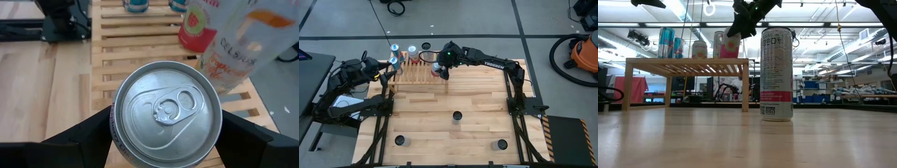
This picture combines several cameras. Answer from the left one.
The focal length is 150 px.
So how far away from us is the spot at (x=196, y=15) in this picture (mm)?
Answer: ~209 mm
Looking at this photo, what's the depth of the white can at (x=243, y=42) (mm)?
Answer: ~124 mm
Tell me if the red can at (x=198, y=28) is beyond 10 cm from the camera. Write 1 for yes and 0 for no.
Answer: 1
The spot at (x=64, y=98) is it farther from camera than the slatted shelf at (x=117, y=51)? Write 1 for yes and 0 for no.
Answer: 1
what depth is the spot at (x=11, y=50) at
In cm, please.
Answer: ~42.2 cm
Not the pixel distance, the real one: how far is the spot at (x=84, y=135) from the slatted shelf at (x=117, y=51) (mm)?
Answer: ~201 mm
